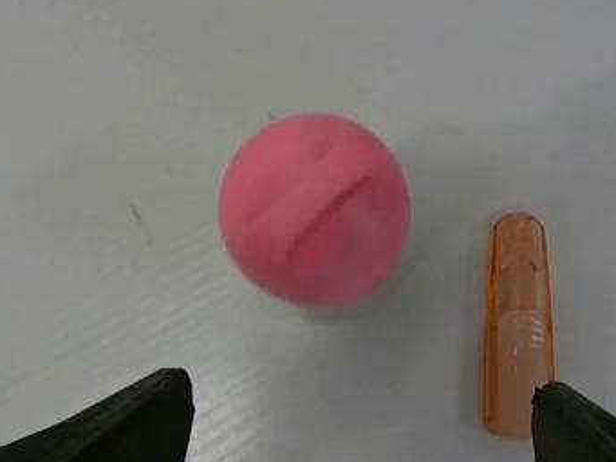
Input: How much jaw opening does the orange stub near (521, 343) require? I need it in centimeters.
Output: 2.4 cm.
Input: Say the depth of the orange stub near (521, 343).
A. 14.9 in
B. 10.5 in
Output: B.
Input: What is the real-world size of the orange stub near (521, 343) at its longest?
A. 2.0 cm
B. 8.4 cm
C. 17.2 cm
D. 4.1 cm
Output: B.
